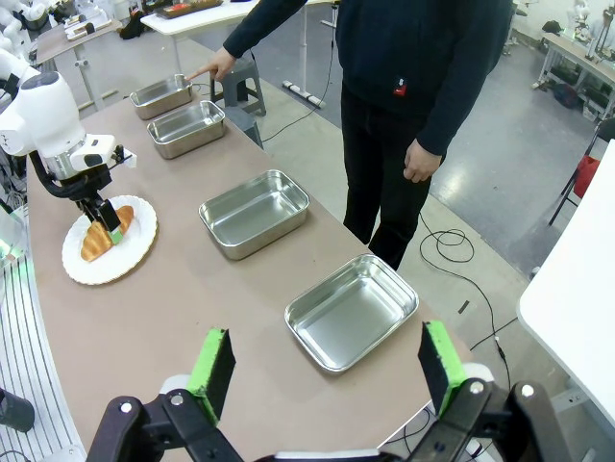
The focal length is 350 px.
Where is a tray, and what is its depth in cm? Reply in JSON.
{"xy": [340, 320], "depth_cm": 54.4}
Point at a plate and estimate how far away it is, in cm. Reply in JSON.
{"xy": [122, 257], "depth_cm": 59.7}
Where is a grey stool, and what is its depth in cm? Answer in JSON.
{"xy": [235, 91], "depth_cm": 224.1}
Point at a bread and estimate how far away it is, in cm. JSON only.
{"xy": [97, 243], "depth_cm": 59.1}
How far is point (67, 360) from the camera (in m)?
0.473
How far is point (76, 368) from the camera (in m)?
0.467
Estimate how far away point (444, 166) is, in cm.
213.6
